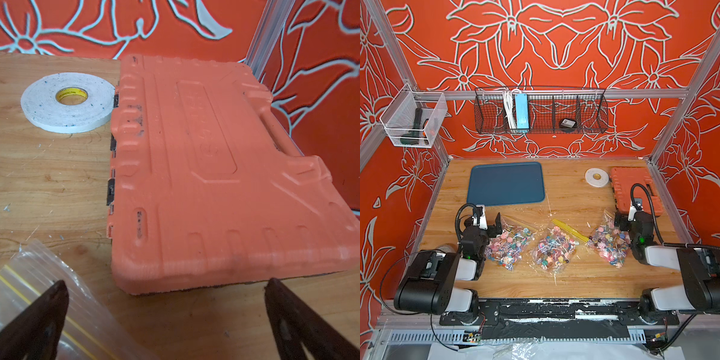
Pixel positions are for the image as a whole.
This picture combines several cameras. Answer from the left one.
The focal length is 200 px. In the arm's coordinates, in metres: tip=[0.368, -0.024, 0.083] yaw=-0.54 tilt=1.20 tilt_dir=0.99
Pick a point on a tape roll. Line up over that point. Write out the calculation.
Tape roll: at (69, 103)
Where the gripper would land: (159, 319)
Offset right in the image ~ -0.137 m
Offset up in the image ~ 0.235 m
Image right, in the arm's axes = (cos(yaw), sin(yaw)) = (cos(-0.54), sin(-0.54)) = (0.858, -0.514)
Image up, in the arm's axes = (-sin(yaw), cos(yaw)) = (0.514, 0.858)
Move = offset right * image right + offset up * image up = -0.137 * (0.858, -0.514) + 0.235 * (0.514, 0.858) = (0.003, 0.272) m
Goal = tip + move = (0.368, -0.024) + (0.003, 0.272) = (0.371, 0.248) m
Length of the move = sqrt(0.003**2 + 0.272**2) = 0.272 m
Lined up before moving (within 0.02 m)? 0.272 >= 0.02, so no
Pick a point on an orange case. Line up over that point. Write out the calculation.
Orange case: at (213, 187)
Where the gripper would land: (159, 319)
Offset right in the image ~ 0.035 m
Offset up in the image ~ 0.071 m
Image right, in the arm's axes = (cos(yaw), sin(yaw)) = (cos(-0.54), sin(-0.54)) = (0.858, -0.514)
Image up, in the arm's axes = (-sin(yaw), cos(yaw)) = (0.514, 0.858)
Move = offset right * image right + offset up * image up = 0.035 * (0.858, -0.514) + 0.071 * (0.514, 0.858) = (0.067, 0.043) m
Goal = tip + move = (0.368, -0.024) + (0.067, 0.043) = (0.435, 0.019) m
Length of the move = sqrt(0.067**2 + 0.043**2) = 0.080 m
Lined up before moving (within 0.02 m)? 0.080 >= 0.02, so no
